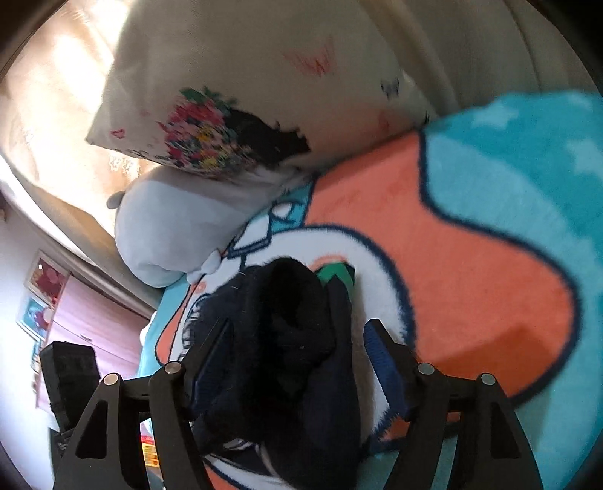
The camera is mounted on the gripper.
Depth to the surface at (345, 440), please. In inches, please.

approximately 3.4 in

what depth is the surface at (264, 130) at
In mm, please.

approximately 190 mm

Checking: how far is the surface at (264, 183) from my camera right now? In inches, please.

approximately 11.4 in

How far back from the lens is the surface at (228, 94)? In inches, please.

approximately 5.9 in

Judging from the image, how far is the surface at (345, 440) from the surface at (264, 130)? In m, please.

approximately 0.241 m

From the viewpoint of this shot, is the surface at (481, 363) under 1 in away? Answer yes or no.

no

